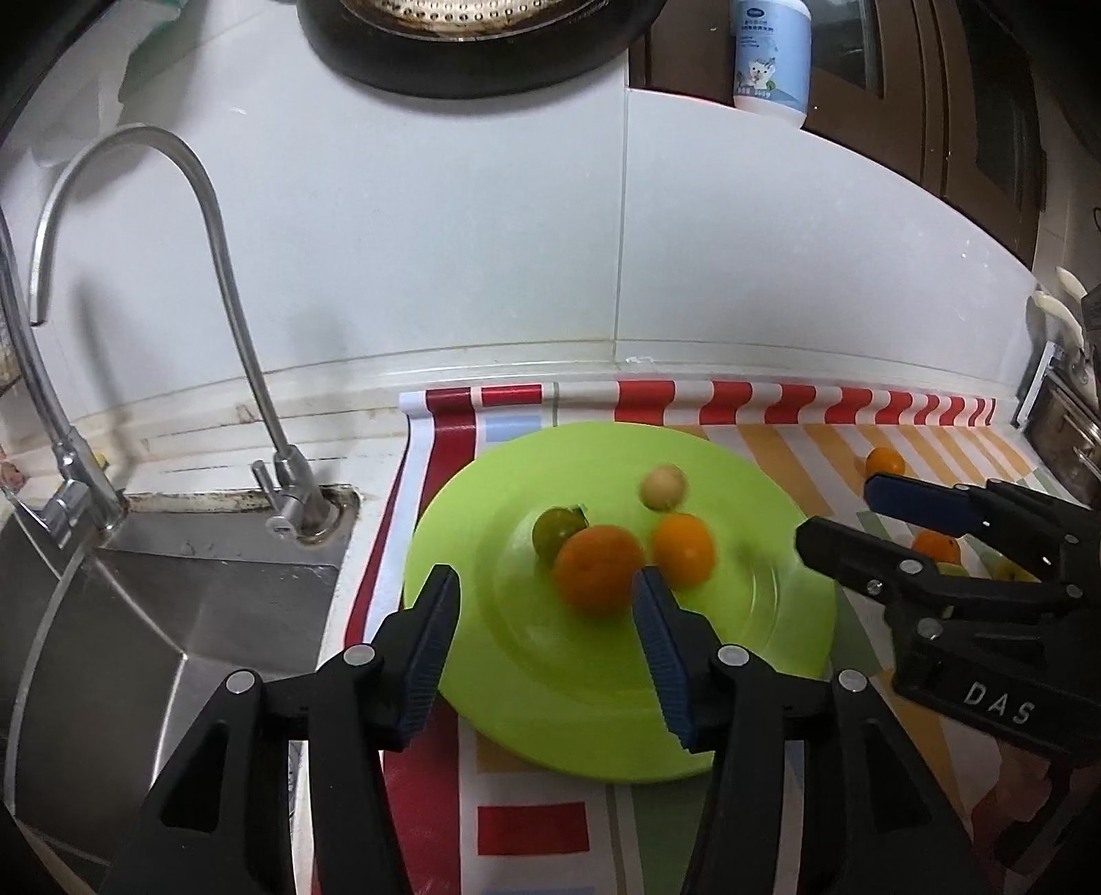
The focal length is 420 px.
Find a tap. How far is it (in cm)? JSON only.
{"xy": [303, 514], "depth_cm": 24.5}
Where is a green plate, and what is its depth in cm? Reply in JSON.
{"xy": [556, 685], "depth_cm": 15.9}
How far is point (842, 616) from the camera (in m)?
0.18
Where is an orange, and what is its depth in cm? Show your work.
Pixel: (594, 570)
Endpoints: (581, 611), (613, 525)
Apparent size = sqrt((613 - 581)^2 + (611 - 525)^2) = 92 px
True size ≈ 4.1 cm
Distance = focal length * true size / apparent size = 420 * 4.1 / 92 = 18.7 cm
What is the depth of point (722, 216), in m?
0.24
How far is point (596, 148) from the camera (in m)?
0.21
